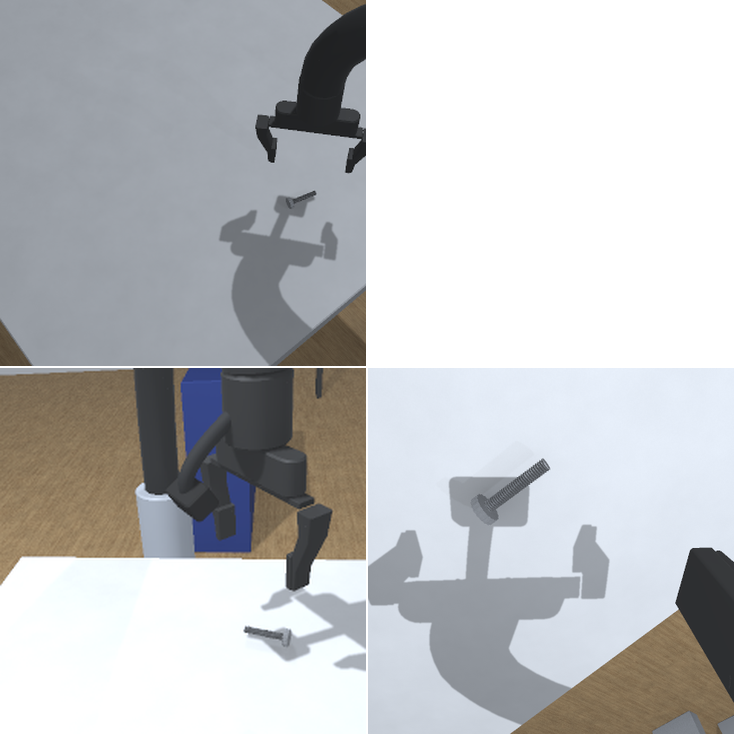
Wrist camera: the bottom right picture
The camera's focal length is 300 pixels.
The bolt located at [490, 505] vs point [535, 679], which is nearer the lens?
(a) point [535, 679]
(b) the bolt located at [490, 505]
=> (b) the bolt located at [490, 505]
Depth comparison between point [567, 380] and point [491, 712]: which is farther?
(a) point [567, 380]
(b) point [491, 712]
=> (b) point [491, 712]
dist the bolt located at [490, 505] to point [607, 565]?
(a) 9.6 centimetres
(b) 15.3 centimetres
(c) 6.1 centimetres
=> (a) 9.6 centimetres
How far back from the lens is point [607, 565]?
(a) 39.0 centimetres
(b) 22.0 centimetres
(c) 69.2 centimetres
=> (b) 22.0 centimetres
